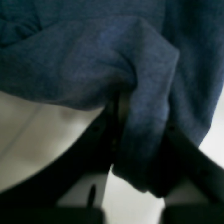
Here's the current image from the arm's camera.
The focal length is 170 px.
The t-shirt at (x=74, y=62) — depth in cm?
13.0 centimetres
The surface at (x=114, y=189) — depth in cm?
18.4 centimetres
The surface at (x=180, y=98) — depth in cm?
12.6 centimetres
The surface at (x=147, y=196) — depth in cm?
18.2 centimetres
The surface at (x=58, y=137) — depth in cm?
18.2 centimetres
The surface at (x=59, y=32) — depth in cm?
13.9 centimetres
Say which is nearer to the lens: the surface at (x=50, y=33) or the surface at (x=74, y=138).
The surface at (x=50, y=33)
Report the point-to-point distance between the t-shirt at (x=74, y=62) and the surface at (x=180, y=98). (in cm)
8.4 centimetres
